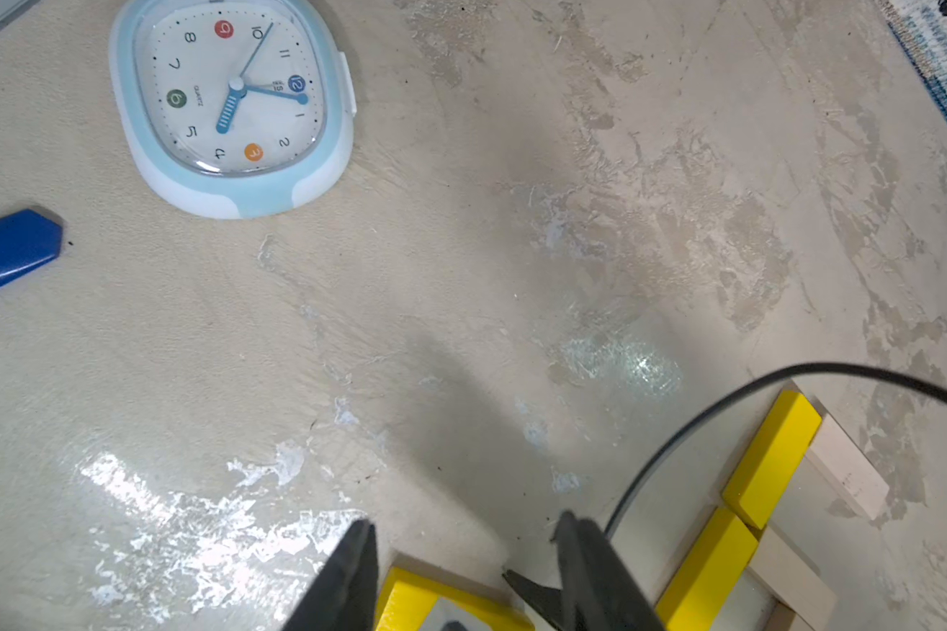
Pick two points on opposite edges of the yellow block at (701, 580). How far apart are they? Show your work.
Actual size ≈ 3.6 cm
Edge pixels: (679, 567), (727, 596)
Apparent size = √((727 - 679)² + (596 - 567)²) = 56 px
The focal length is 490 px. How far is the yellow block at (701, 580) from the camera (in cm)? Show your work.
Distance from the camera = focal length × actual size / apparent size = 490 × 3.6 / 56 = 31.5 cm
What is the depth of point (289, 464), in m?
0.249
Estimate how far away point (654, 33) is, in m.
0.342
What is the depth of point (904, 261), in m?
0.420
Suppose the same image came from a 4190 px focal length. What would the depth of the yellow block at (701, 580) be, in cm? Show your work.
Distance from the camera = focal length × actual size / apparent size = 4190 × 3.6 / 56 = 269.4 cm
